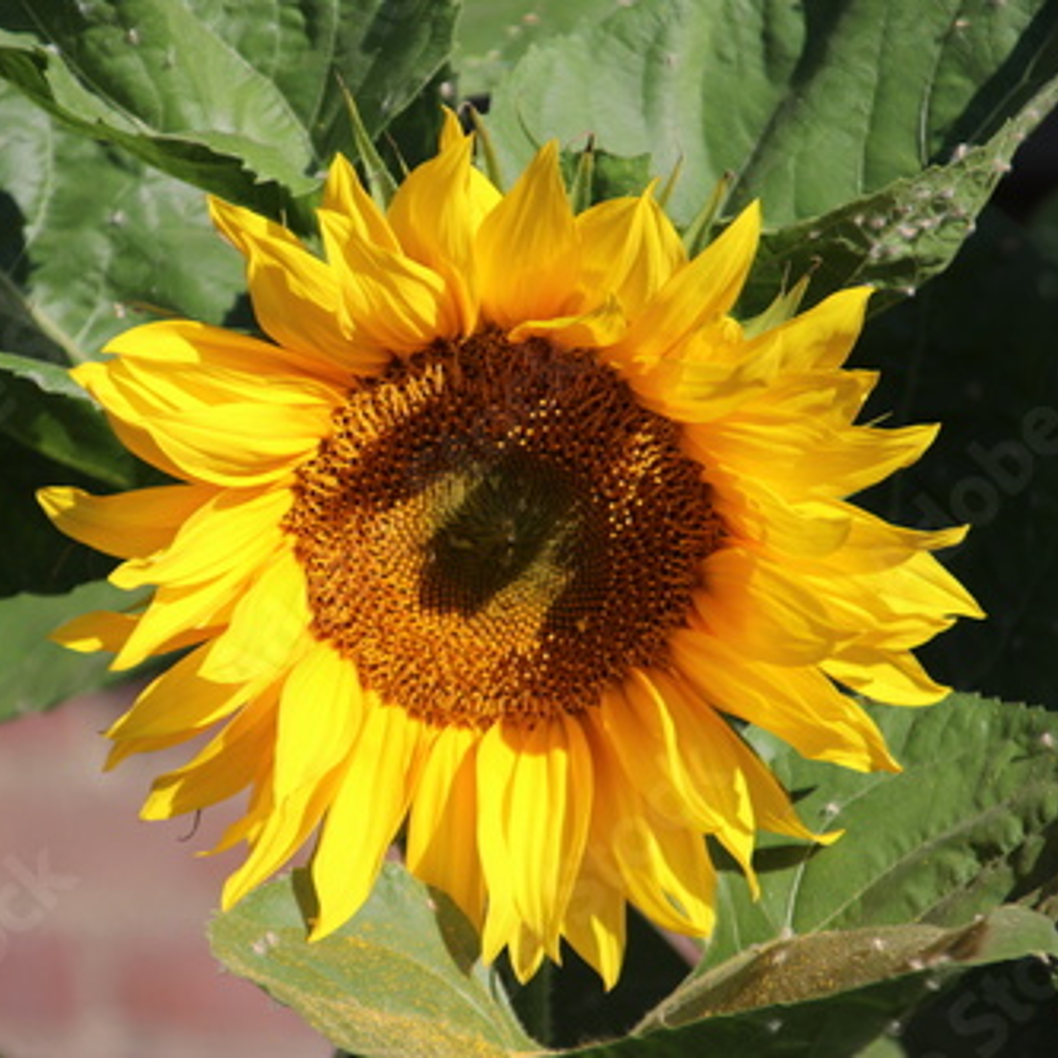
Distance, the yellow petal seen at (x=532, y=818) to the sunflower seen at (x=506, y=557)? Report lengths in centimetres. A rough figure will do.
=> Best guess: 8 centimetres.
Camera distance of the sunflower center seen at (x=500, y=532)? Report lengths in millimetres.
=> Estimated at 875 millimetres.
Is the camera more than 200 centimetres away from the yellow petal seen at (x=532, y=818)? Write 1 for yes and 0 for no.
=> 0
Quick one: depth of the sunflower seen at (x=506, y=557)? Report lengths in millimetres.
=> Approximately 879 millimetres.
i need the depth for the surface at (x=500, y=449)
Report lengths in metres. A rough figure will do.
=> Estimated at 0.86 metres.
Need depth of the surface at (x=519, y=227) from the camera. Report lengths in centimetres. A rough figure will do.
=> 76 centimetres.
